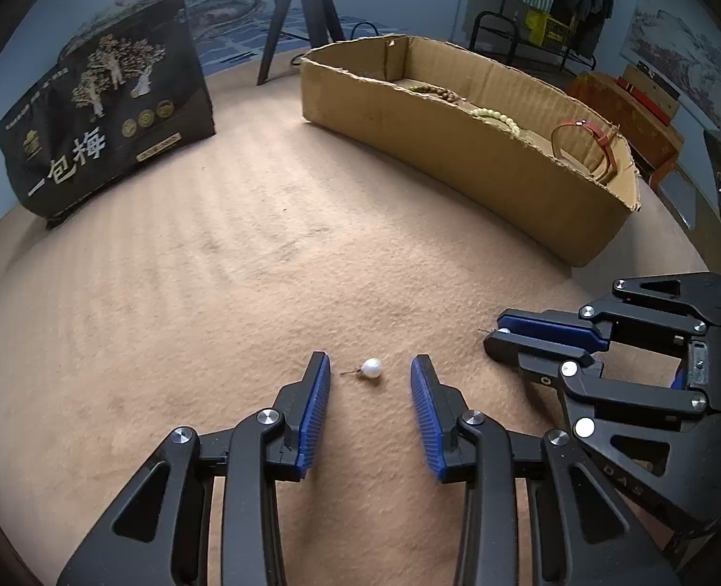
Camera-to-spot at <536, 413> range in mm? Just the number. 117
Compared with the spot at <411, 74>, is the spot at <212, 195> farther from the camera? Write 1 for yes and 0 for no. 0
camera to the spot at <613, 330> distance pls
Give it in mm. Just the number. 98
Say the depth of the spot at <393, 519>. Give it in mm. Just the number. 96
How far is the spot at <551, 419> from where the picture was taken in mm? Just the number. 115
How far does the camera sit from the spot at <138, 294> in mm? Just the number. 140
In three-dimensional space, how far apart are the spot at <551, 419> and the spot at <411, 74> in mm? Just the number. 356
